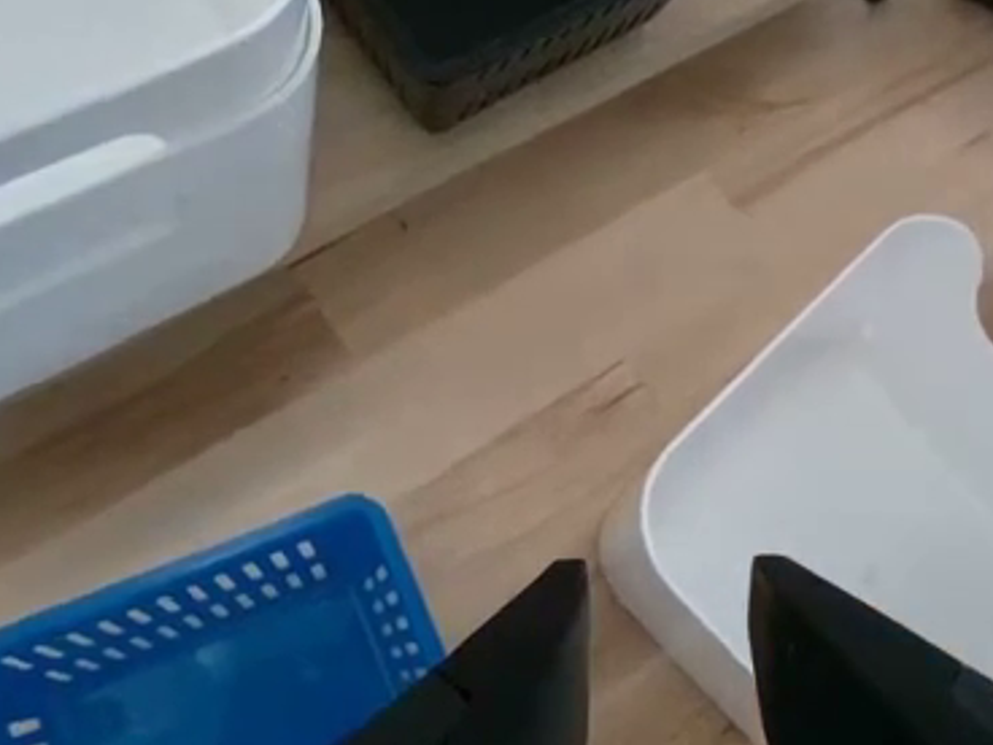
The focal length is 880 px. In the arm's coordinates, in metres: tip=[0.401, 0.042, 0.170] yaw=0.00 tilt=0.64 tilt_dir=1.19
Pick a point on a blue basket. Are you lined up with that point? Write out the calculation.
Blue basket: pixel (179, 668)
Spot straight below the gripper: (472, 637)
Offset right in the image ≈ -0.085 m
Offset up in the image ≈ -0.010 m
Image right, in the arm's axes = (cos(yaw), sin(yaw)) = (cos(0.00), sin(0.00)) = (1.000, 0.000)
Image up, in the arm's axes = (-sin(yaw), cos(yaw)) = (0.000, 1.000)
Move = offset right × image right + offset up × image up = -0.085 × (1.000, 0.000) + (-0.010) × (0.000, 1.000) = (-0.085, -0.010) m
New position = tip + move = (0.401, 0.042) + (-0.085, -0.010) = (0.316, 0.032) m
Length of the move = √((-0.085)² + (-0.010)²) = 0.086 m
Lined up (within 0.02 m)? 0.086 ≥ 0.02, so no
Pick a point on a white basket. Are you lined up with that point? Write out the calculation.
White basket: pixel (986, 535)
Spot straight below the gripper: (472, 637)
Offset right in the image ≈ 0.188 m
Offset up in the image ≈ 0.038 m
Image right, in the arm's axes = (cos(yaw), sin(yaw)) = (cos(0.00), sin(0.00)) = (1.000, 0.000)
Image up, in the arm's axes = (-sin(yaw), cos(yaw)) = (0.000, 1.000)
Move = offset right × image right + offset up × image up = 0.188 × (1.000, 0.000) + 0.038 × (0.000, 1.000) = (0.188, 0.038) m
New position = tip + move = (0.401, 0.042) + (0.188, 0.038) = (0.589, 0.080) m
Length of the move = √(0.188² + 0.038²) = 0.192 m
Lined up (within 0.02 m)? 0.192 ≥ 0.02, so no
